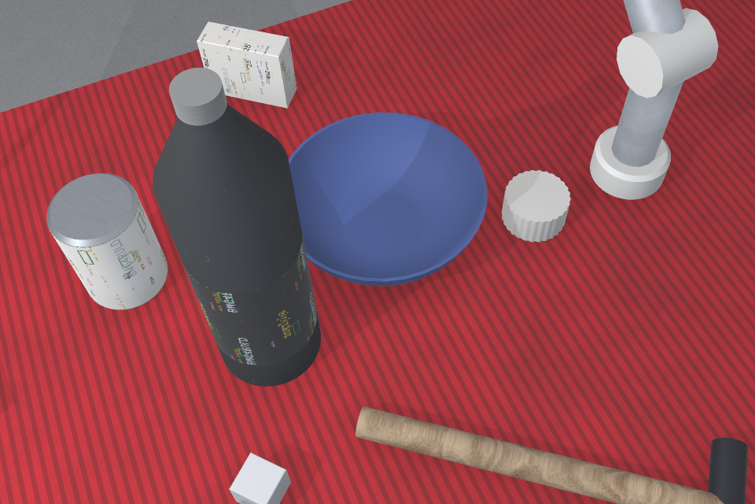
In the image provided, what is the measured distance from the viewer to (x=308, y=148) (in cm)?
79.4

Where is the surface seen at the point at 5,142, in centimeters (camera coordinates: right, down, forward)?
(-38.2, -11.2, 87.6)

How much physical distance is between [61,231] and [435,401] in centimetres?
33.1

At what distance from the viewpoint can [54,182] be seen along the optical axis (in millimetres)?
846

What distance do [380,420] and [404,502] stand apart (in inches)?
2.54

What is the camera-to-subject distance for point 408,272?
0.76 m

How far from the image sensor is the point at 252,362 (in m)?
0.68

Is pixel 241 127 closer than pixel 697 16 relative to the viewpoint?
Yes

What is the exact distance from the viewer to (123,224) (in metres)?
0.68

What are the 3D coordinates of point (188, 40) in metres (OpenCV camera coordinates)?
(-0.480, -0.536, 2.166)

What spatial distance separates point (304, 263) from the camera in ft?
2.06

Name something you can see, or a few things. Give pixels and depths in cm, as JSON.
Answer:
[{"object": "bottle", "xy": [237, 232], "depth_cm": 53.0}, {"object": "block", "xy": [259, 482], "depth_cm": 64.1}]

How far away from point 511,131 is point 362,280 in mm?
259

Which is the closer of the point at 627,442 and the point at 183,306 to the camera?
the point at 627,442

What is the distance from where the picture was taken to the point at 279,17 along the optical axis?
7.222 feet

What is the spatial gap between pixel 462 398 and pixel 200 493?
0.22m

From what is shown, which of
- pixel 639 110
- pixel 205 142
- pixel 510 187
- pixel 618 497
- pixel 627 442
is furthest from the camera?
pixel 510 187

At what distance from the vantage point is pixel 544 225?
76.8 centimetres
